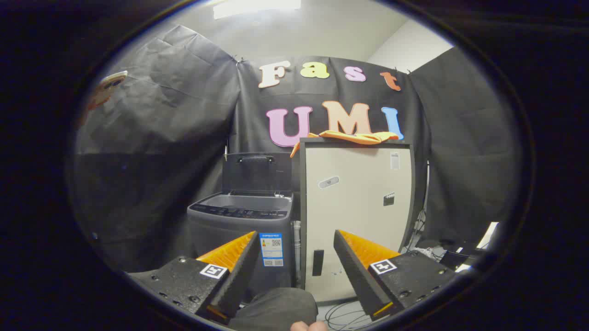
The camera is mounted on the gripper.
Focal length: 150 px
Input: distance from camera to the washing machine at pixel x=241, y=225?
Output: ~367 mm
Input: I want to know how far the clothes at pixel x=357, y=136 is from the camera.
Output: ~376 mm
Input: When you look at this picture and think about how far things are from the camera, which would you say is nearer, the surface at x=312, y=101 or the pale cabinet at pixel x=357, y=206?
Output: The pale cabinet at pixel x=357, y=206
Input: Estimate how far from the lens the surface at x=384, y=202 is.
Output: ~386 mm
